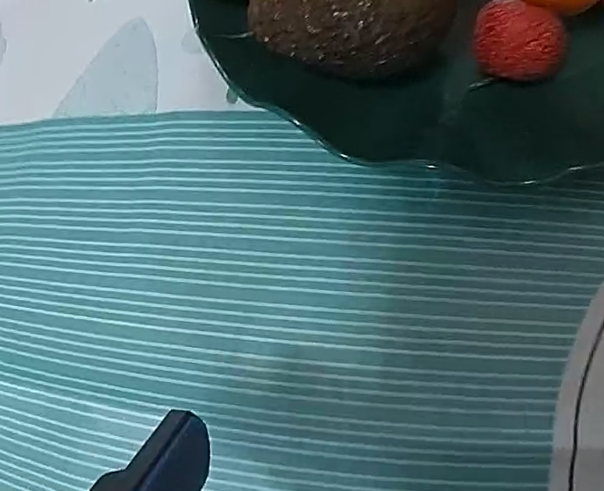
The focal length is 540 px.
Estimate the distance that separates the loaded green dish seen at [582, 116] and the spot at pixel [279, 228]. Use cm. Answer in a sentence. The real-world distance between the loaded green dish seen at [582, 116] and the spot at pixel [279, 228] is approximately 10.9 centimeters.
Estimate the distance between the camera and the spot at pixel [375, 433]. Use cm. Answer in a sentence. The camera is separated from the spot at pixel [375, 433] by 14.8 centimeters.
how far away is the loaded green dish seen at [582, 116] from the camera in this shot
Use cm. Answer in a sentence. From the viewpoint of this photo, the loaded green dish seen at [582, 116] is 15.9 centimeters away.
Range to the spot at pixel [279, 228]? Use cm. Tell me briefly. The spot at pixel [279, 228] sits 17.7 centimeters from the camera.
i need the depth for the spot at pixel [334, 146]
Use cm. Answer in a sentence. In this image, the depth of the spot at pixel [334, 146] is roughly 15.6 centimeters.
What is the distance between the camera and the spot at pixel [290, 85]? Use cm. Answer in a sentence. The z-distance from the camera to the spot at pixel [290, 85] is 16.9 centimeters.
Find the distance between the spot at pixel [574, 326] and the camera. Use cm. Answer in a sentence. The spot at pixel [574, 326] lies at roughly 14.7 centimeters from the camera.
Has the spot at pixel [509, 30] got more than 40 centimeters of space between it and the camera? Return a boolean. False
